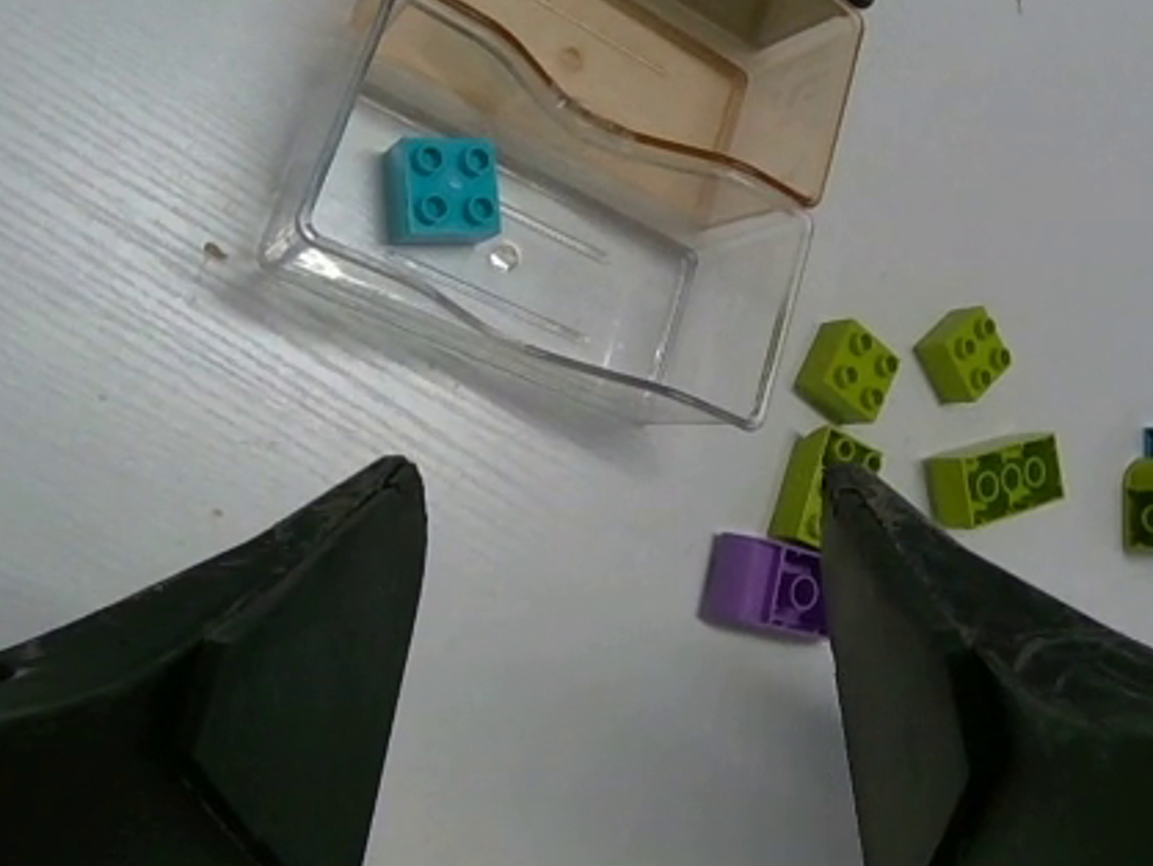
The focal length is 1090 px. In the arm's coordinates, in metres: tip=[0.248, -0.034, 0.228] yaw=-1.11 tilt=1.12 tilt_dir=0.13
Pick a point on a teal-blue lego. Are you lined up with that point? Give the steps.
Teal-blue lego: at (442, 180)
Spot straight below the gripper: (238, 497)
Error right in the image ~ 0.052 m
Error up in the image ~ 0.103 m
Image right, in the arm's axes = (cos(yaw), sin(yaw)) = (cos(-1.11), sin(-1.11)) = (0.445, -0.896)
Image up, in the arm's axes = (-sin(yaw), cos(yaw)) = (0.896, 0.445)
Move = error right * image right + error up * image up = 0.052 * (0.445, -0.896) + 0.103 * (0.896, 0.445) = (0.115, -0.001) m
Target = tip + move = (0.248, -0.034) + (0.115, -0.001) = (0.363, -0.035) m
Distance to move = sqrt(0.115**2 + (-0.001)**2) = 0.115 m
Lined up (within 0.02 m)? 0.115 >= 0.02, so no
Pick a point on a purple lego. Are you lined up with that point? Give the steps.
Purple lego: at (762, 586)
Spot straight below the gripper: (238, 497)
Error right in the image ~ 0.186 m
Error up in the image ~ -0.031 m
Image right, in the arm's axes = (cos(yaw), sin(yaw)) = (cos(-1.11), sin(-1.11)) = (0.445, -0.896)
Image up, in the arm's axes = (-sin(yaw), cos(yaw)) = (0.896, 0.445)
Move = error right * image right + error up * image up = 0.186 * (0.445, -0.896) + (-0.031) * (0.896, 0.445) = (0.055, -0.180) m
Target = tip + move = (0.248, -0.034) + (0.055, -0.180) = (0.303, -0.214) m
Distance to move = sqrt(0.055**2 + (-0.180)**2) = 0.188 m
Lined up (within 0.02 m)? 0.188 >= 0.02, so no
